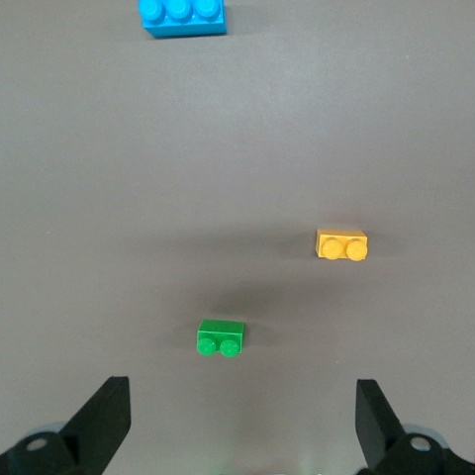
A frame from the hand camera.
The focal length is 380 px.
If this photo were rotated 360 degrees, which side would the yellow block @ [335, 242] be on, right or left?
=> right
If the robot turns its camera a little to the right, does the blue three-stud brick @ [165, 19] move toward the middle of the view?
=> no
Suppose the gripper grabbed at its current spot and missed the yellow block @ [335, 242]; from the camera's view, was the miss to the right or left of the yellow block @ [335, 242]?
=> left
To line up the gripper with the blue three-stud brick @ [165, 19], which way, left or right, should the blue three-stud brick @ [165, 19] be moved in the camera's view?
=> right
